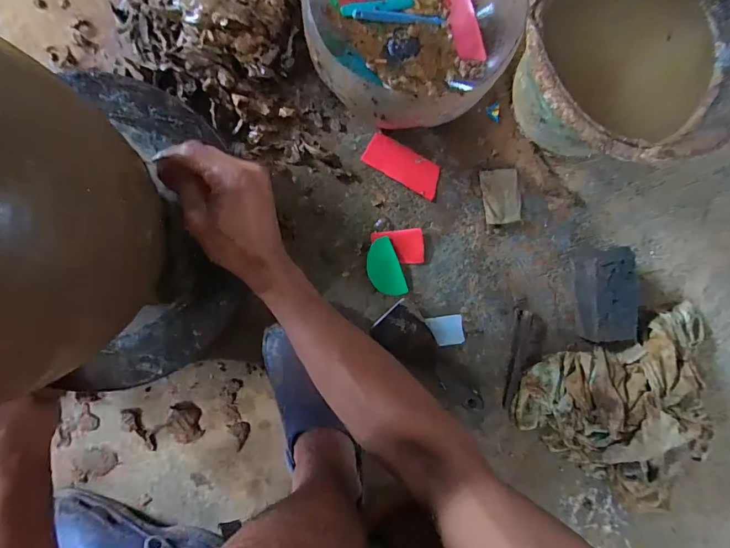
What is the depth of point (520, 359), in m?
0.570
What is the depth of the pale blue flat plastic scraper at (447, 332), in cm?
55.7
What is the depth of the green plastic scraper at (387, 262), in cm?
55.2
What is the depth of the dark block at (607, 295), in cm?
54.6
